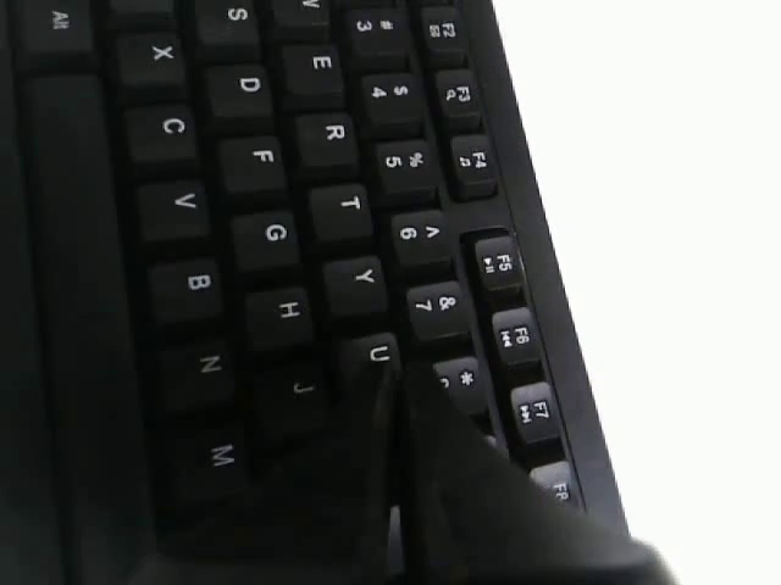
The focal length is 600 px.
Input: My fingers need to get to the keyboard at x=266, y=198. Left or right, up or down, forward or back, by how much each?
Output: 1.2 inches to the left / 1.5 inches up / 1.6 inches forward.
